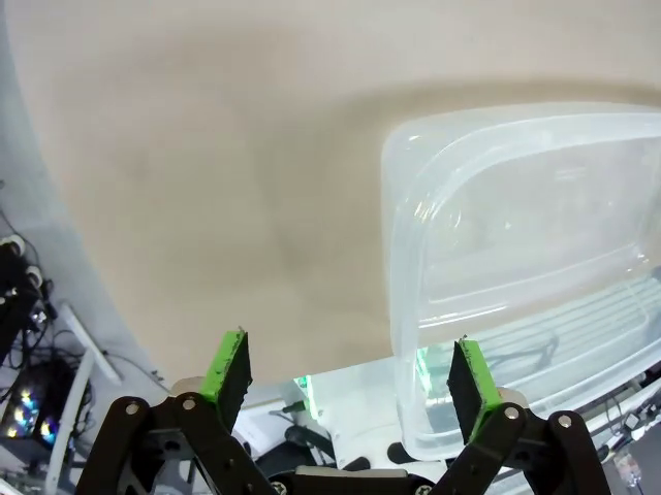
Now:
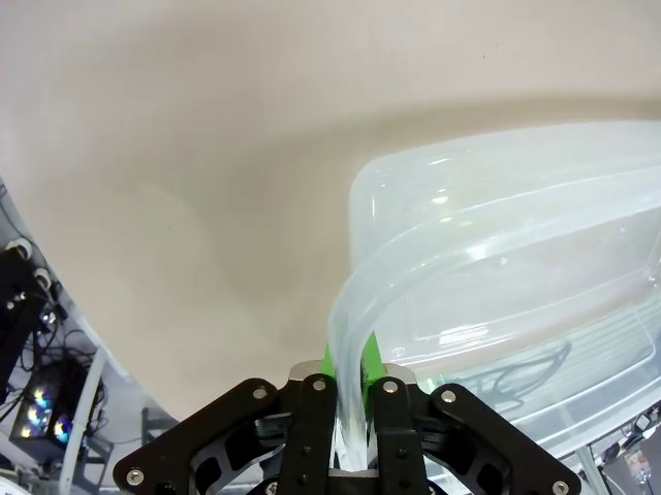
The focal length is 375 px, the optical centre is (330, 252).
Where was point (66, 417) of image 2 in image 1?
[53, 417]
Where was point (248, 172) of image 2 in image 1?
[268, 128]
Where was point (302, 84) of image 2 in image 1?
[319, 53]
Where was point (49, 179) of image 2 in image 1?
[81, 129]
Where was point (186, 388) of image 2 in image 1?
[189, 351]
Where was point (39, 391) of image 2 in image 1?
[26, 391]
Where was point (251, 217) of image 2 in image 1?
[267, 170]
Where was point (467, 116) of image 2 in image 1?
[457, 88]
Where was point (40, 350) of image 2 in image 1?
[29, 349]
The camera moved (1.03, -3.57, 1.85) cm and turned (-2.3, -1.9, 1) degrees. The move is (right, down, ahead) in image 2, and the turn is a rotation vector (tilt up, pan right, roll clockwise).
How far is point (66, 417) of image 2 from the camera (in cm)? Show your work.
Match in image 1: (53, 417)
Lens distortion: too large to triangulate
Depth ~ 129.1 cm
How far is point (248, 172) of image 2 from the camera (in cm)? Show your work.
Match in image 1: (268, 128)
Lens distortion: too large to triangulate
Depth ~ 16.9 cm
